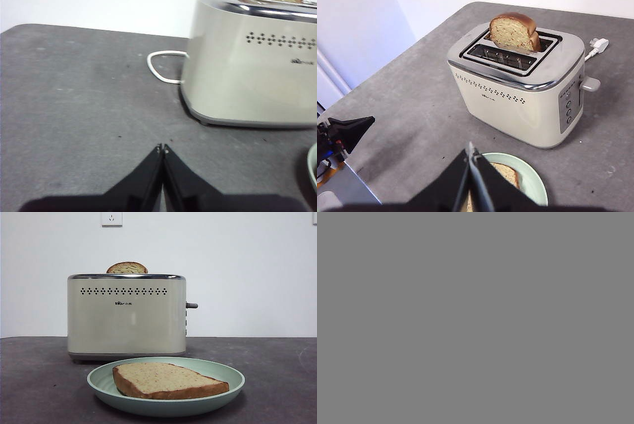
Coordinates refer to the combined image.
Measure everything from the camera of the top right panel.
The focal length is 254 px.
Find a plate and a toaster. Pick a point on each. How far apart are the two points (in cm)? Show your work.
Plate: pixel (530, 177), depth ≈ 47.5 cm
Toaster: pixel (517, 95), depth ≈ 41.6 cm
Difference in the image plane ≈ 15.4 cm
Depth difference = 47.5 − 41.6 = 5.9 cm
Total distance = √(difference in the image plane² + depth difference²) = √(15.4² + 5.9²) = 16.5 cm
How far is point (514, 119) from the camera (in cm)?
48.4
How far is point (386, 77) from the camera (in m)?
0.875
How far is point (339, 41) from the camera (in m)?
1.336
